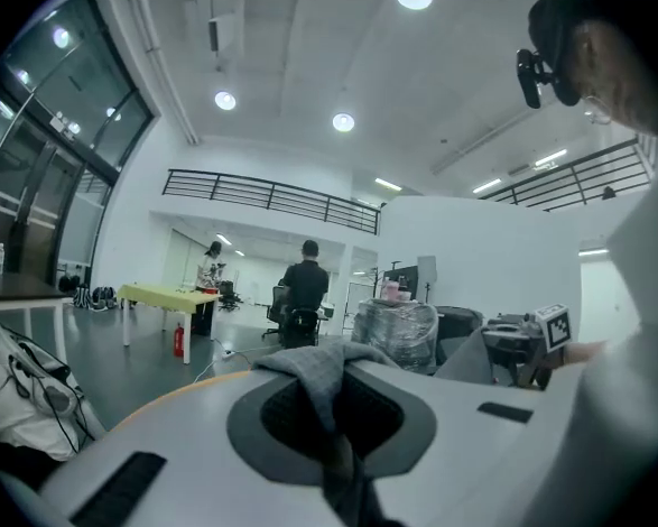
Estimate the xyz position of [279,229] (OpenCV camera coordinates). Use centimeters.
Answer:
(-117.4, -82.7, 392.6)

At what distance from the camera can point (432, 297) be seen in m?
2.519

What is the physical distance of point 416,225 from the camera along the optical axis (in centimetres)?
321.4

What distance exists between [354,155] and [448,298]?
4749mm

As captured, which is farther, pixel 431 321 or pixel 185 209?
pixel 185 209

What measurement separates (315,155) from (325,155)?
0.297 metres

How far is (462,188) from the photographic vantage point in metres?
5.864

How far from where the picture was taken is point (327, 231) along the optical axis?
4230 millimetres

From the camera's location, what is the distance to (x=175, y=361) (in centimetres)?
131.5

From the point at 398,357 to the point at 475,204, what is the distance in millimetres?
2444

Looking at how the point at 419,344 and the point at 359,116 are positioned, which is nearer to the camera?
the point at 419,344

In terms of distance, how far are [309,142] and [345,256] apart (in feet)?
11.527

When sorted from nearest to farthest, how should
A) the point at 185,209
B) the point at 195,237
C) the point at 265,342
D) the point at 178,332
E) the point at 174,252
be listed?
the point at 178,332, the point at 265,342, the point at 185,209, the point at 174,252, the point at 195,237

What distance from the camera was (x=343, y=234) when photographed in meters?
4.327

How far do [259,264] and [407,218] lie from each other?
6647 mm

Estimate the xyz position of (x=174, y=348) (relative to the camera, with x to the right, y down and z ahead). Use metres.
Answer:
(-1.839, 0.994, 1.435)

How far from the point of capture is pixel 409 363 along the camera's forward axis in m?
1.035

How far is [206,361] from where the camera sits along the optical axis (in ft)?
5.122

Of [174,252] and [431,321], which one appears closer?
[431,321]

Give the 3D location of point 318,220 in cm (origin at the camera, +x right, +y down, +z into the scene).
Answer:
(-25.0, -109.3, 421.2)

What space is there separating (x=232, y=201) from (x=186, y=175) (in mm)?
1724

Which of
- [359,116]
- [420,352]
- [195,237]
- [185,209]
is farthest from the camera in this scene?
[195,237]

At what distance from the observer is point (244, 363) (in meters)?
1.784
